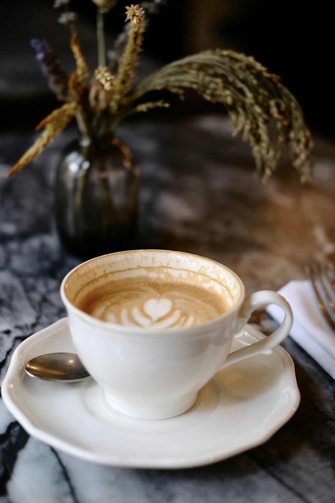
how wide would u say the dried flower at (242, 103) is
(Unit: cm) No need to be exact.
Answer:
about 5 cm
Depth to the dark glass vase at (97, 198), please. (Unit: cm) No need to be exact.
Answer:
about 59 cm
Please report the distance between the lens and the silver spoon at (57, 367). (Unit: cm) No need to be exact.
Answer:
about 43 cm
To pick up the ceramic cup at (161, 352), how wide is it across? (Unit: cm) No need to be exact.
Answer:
about 9 cm
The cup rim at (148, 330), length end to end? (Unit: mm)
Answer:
about 93 mm
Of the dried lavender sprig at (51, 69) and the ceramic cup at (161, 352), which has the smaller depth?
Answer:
the ceramic cup
